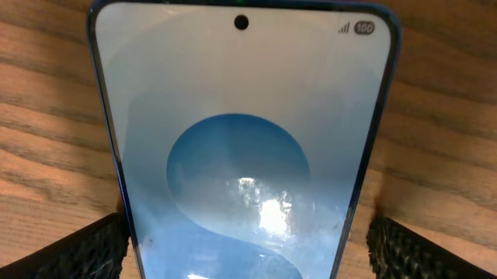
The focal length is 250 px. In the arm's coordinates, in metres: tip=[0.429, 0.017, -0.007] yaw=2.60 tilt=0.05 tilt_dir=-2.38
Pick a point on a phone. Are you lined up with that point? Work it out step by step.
Phone: at (244, 81)
Spot straight below the gripper: (247, 228)
Gap right in the picture ≈ 0.000 m
Gap up in the picture ≈ 0.057 m
Picture right, in the arm's axes = (cos(yaw), sin(yaw)) = (cos(2.60), sin(2.60)) = (-0.857, 0.516)
Picture up, in the arm's axes = (-sin(yaw), cos(yaw)) = (-0.516, -0.857)
Move = gap right * picture right + gap up * picture up = 0.000 * (-0.857, 0.516) + 0.057 * (-0.516, -0.857) = (-0.029, -0.049) m
Goal = tip + move = (0.429, 0.017) + (-0.029, -0.049) = (0.400, -0.032) m
Length of the move = sqrt((-0.029)^2 + (-0.049)^2) = 0.057 m
Lined up (within 0.02 m)? 0.057 >= 0.02, so no
